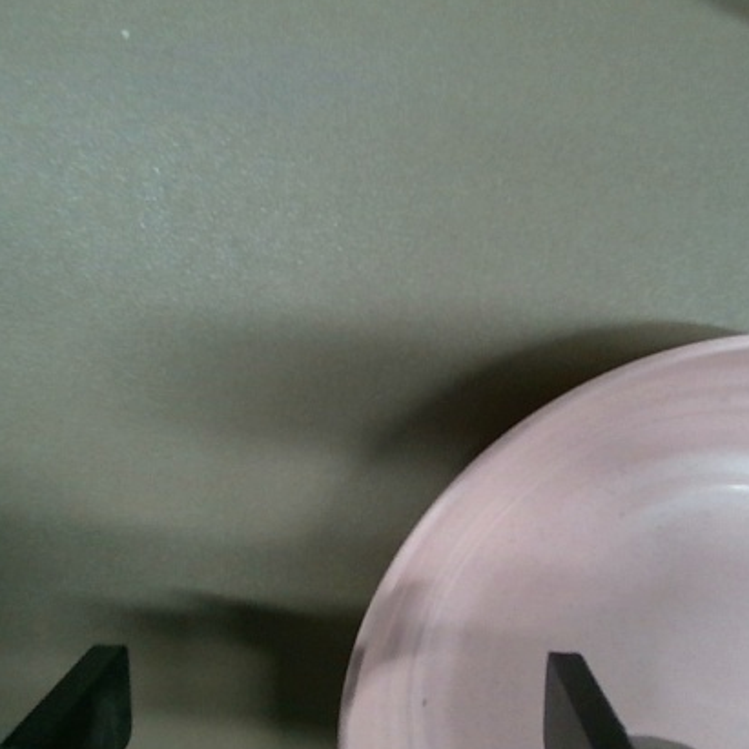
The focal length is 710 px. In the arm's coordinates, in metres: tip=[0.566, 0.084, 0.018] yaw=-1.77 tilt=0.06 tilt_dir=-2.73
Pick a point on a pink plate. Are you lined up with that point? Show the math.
Pink plate: pixel (724, 520)
Where the gripper would land: (338, 690)
Error right in the picture ≈ 0.100 m
Error up in the picture ≈ 0.032 m
Picture right, in the arm's axes = (cos(yaw), sin(yaw)) = (cos(-1.77), sin(-1.77)) = (-0.198, -0.980)
Picture up, in the arm's axes = (-sin(yaw), cos(yaw)) = (0.980, -0.198)
Move = error right · picture right + error up · picture up = 0.100 · (-0.198, -0.980) + 0.032 · (0.980, -0.198) = (0.012, -0.104) m
Target = tip + move = (0.566, 0.084) + (0.012, -0.104) = (0.578, -0.020) m
Distance to move = √(0.012² + (-0.104)²) = 0.105 m
Lined up (within 0.02 m)? 0.105 ≥ 0.02, so no
